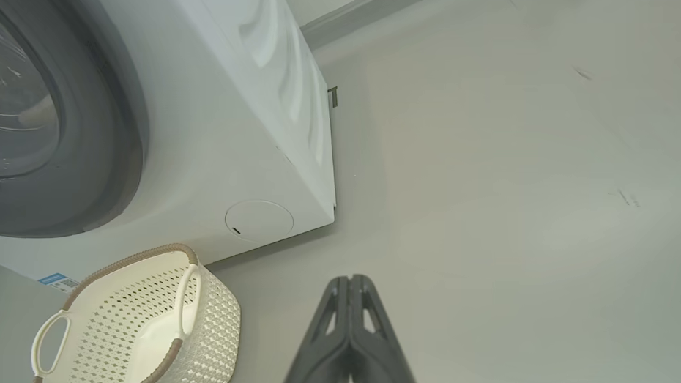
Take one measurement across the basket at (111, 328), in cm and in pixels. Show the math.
True size ≈ 31.2 cm
Opposite edges: (40, 328), (239, 328)
Apparent size = 239 - 40 = 199 px
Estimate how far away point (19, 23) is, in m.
0.303
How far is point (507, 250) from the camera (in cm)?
49.2
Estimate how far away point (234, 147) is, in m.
0.459
